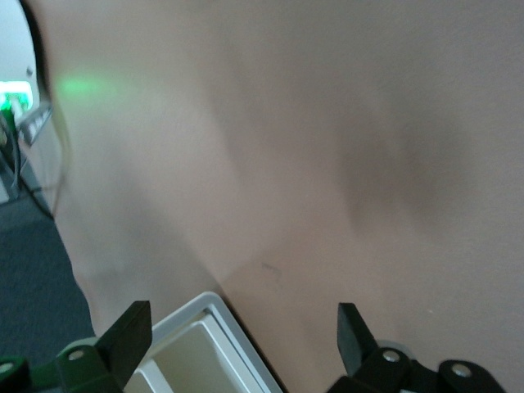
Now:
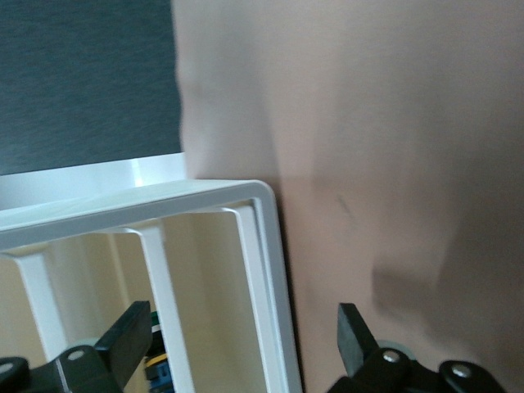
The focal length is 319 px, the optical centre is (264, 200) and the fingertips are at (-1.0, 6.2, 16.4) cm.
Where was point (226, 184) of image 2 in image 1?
[181, 308]
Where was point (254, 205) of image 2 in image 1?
[210, 310]
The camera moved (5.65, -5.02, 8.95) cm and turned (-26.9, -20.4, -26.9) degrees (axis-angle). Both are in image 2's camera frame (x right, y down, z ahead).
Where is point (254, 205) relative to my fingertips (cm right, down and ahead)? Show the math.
Match in image 1: (210, 310)
Lens distortion: small
Without the rotation = (210, 310) rotated by (26.9, 20.4, 26.9) degrees = (315, 151)
Shift in x = 315 - 254 = 61 px
Pixels from centre = 315 - 264 = 51 px
Depth = (focal length · move right - pixels from centre · move ahead) / shift = (319 · 5.65 - 51 · 8.95) / 61 = (1802.35 - 456.45) / 61 = 1345.9 / 61 = 22.1 cm
Right of the camera = (x - centre x) · depth / focal length = (254 - 264) · 22.1 / 319 = -0.7 cm
Down from the camera = (y - centre y) · depth / focal length = (205 - 200) · 22.1 / 319 = 0.3 cm
Offset = (right, down, depth) - fingertips = (-0.7, 0.3, 22.1) - (-1.0, 6.2, 16.4) = (0.3, -5.9, 5.7) cm
Between the fingers? no
